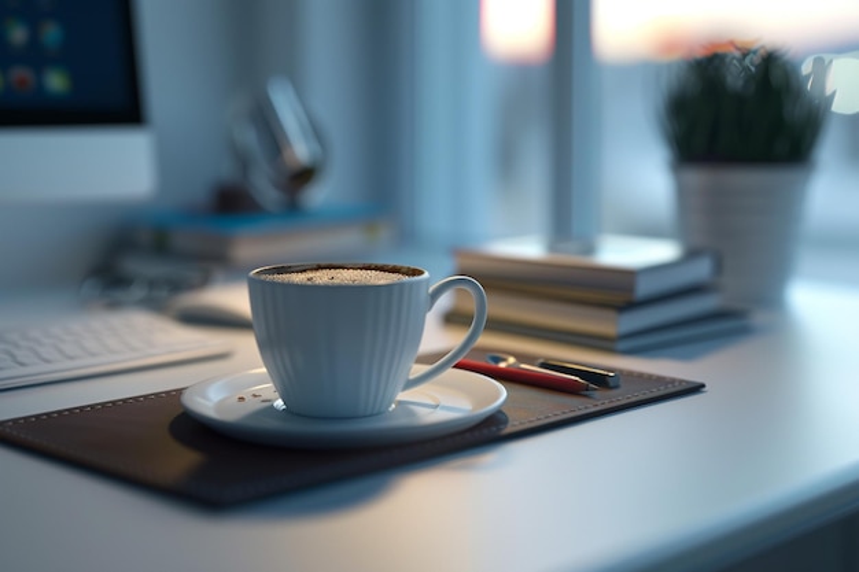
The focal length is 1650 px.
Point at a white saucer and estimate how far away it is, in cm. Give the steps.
Position in the image: (393, 427)
Endpoints: (190, 413), (500, 408)
Apparent size = sqrt((500 - 190)^2 + (413 - 408)^2) = 310 px
True size ≈ 15.0 cm
Distance from the camera = focal length * true size / apparent size = 1650 * 15.0 / 310 = 79.8 cm
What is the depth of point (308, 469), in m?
0.736
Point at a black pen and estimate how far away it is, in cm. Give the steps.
Position in the image: (582, 372)
Endpoints: (537, 361), (619, 382)
Apparent size = sqrt((619 - 537)^2 + (382 - 361)^2) = 85 px
True size ≈ 4.6 cm
Distance from the camera = focal length * true size / apparent size = 1650 * 4.6 / 85 = 89.3 cm
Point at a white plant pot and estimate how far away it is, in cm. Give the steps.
Position in the image: (744, 224)
Endpoints: (719, 165), (778, 306)
Apparent size = sqrt((778 - 719)^2 + (306 - 165)^2) = 153 px
True size ≈ 11.1 cm
Distance from the camera = focal length * true size / apparent size = 1650 * 11.1 / 153 = 119.7 cm
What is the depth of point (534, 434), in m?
0.804
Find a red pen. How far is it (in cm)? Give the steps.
Position in the image: (528, 376)
Endpoints: (456, 364), (597, 388)
Apparent size = sqrt((597 - 456)^2 + (388 - 364)^2) = 143 px
True size ≈ 7.7 cm
Distance from the camera = focal length * true size / apparent size = 1650 * 7.7 / 143 = 88.8 cm
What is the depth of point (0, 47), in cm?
114.2
